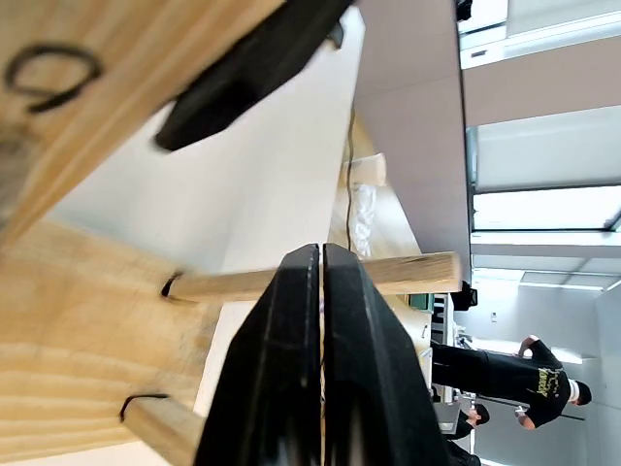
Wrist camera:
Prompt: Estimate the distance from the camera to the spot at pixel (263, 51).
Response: 0.079 m

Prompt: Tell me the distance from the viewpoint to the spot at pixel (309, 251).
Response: 0.087 m

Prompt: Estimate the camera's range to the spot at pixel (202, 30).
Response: 0.069 m

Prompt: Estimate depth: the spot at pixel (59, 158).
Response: 0.083 m

